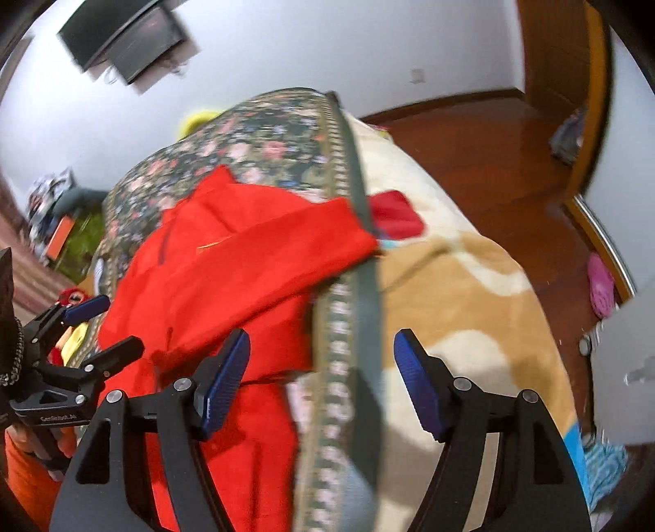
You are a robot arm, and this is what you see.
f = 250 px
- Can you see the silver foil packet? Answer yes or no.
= no
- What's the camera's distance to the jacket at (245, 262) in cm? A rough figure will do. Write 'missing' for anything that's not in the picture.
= 27
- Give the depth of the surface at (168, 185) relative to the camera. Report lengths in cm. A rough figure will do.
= 53
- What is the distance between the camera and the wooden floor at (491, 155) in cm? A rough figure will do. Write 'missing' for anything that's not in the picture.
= 91
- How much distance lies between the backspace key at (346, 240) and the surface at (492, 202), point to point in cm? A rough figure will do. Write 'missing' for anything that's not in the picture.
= missing
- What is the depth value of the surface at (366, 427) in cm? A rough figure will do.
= 16
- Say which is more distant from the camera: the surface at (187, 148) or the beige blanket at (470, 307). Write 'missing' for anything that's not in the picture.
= surface at (187, 148)
